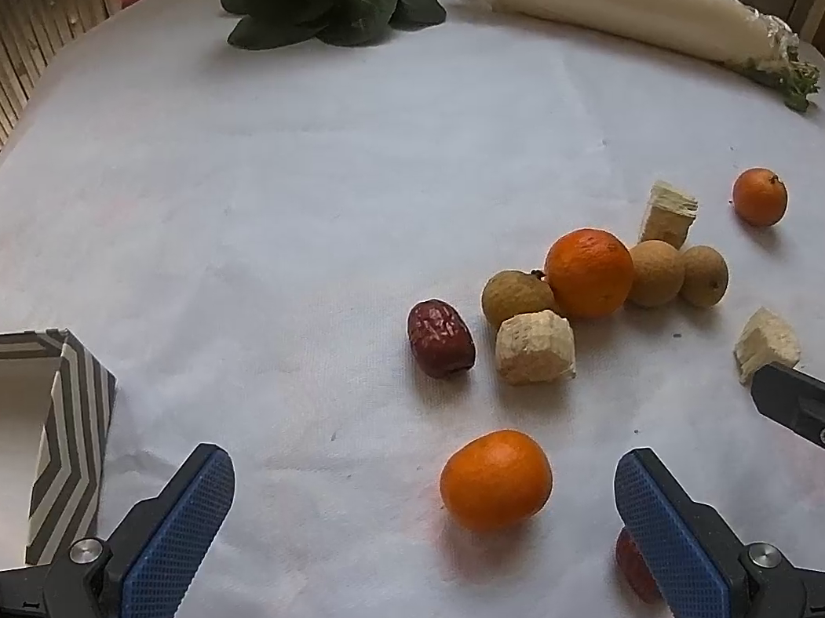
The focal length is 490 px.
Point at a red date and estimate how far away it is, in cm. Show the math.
Position in the image: (439, 336)
Endpoints: (427, 300), (453, 375)
Apparent span = √((453 - 427)² + (375 - 300)²) = 79 px
Real span ≈ 2.7 cm
Distance from the camera = focal length × real span / apparent span = 490 × 2.7 / 79 = 16.7 cm
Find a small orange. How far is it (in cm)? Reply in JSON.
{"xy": [494, 480], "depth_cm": 12.1}
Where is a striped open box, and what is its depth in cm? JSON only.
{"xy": [69, 433], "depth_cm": 12.2}
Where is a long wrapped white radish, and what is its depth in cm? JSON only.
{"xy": [618, 5], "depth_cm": 29.1}
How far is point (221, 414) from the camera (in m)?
0.15
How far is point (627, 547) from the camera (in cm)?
12.7
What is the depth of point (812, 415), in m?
0.11
